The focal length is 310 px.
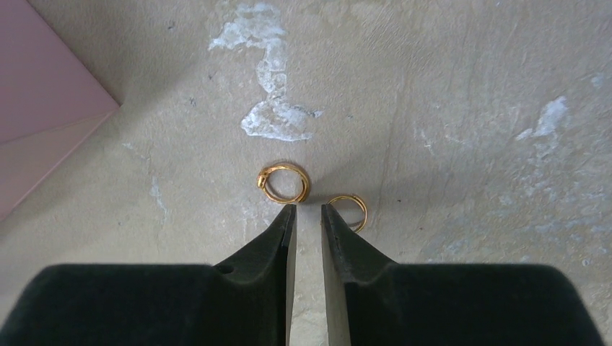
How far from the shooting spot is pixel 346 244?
3.65 inches

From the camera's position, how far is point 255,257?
8.3 centimetres

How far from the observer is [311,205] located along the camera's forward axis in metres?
0.157

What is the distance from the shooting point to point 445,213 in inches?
5.82

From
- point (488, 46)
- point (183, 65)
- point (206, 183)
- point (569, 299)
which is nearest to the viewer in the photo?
point (569, 299)

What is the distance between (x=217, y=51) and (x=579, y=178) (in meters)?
0.163

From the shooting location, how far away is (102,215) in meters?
0.182

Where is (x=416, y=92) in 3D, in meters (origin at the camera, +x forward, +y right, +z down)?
(0.127, 0.043, -0.035)

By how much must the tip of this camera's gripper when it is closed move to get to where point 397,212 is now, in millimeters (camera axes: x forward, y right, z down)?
(2, 43, 1)

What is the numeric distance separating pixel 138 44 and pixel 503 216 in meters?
0.182

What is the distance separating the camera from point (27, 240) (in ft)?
0.659

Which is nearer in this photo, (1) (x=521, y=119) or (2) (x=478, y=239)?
(1) (x=521, y=119)

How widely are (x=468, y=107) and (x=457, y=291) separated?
0.374 ft

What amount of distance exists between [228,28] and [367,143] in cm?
7.6

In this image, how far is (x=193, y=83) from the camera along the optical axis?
14.0cm

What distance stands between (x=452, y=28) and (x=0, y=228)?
11.00 inches

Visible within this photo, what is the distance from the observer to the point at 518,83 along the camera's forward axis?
120 mm

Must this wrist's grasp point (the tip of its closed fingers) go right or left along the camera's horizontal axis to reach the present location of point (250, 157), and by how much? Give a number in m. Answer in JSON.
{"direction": "left", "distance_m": 0.028}

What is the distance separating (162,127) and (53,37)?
0.190 ft

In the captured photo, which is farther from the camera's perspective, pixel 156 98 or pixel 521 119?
pixel 156 98

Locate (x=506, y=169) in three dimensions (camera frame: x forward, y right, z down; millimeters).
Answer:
(135, 84, -4)

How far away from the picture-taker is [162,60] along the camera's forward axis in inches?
5.44

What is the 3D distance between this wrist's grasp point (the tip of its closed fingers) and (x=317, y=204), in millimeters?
8

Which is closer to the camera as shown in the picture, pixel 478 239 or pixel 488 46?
pixel 488 46

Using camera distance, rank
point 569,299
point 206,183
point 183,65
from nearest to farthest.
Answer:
point 569,299
point 183,65
point 206,183

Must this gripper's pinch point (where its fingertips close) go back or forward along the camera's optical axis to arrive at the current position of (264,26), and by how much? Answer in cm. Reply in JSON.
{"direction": "back", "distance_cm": 2.4}

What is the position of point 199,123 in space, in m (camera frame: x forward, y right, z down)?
(0.148, -0.053, -0.026)
